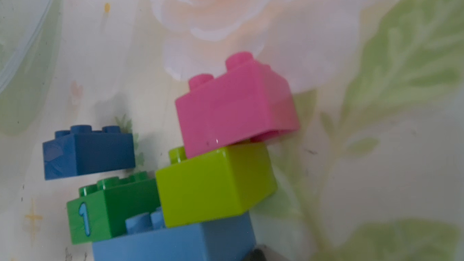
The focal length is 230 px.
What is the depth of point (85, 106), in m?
0.160
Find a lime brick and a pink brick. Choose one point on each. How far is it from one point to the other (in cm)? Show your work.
Lime brick: pixel (212, 186), depth: about 7.2 cm
Pink brick: pixel (239, 106), depth: about 6.9 cm
Offset across the image: about 2.5 cm
Depth offset = 7.2 - 6.9 = 0.3 cm
Distance = sqrt(offset across the image^2 + depth offset^2) = sqrt(2.5^2 + 0.3^2) = 2.5 cm
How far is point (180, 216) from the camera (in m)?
0.078
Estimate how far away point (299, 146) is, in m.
0.090
